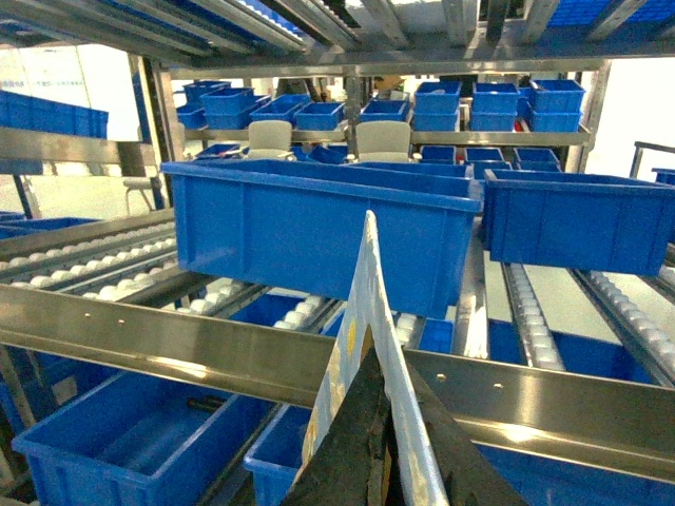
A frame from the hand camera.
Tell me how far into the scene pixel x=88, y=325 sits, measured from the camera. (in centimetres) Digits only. 58.2
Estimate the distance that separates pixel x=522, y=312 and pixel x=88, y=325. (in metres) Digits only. 0.633
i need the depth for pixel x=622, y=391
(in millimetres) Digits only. 412
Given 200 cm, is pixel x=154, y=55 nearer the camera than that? yes
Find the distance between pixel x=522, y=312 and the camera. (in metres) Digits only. 0.652
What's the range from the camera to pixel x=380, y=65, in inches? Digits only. 47.6
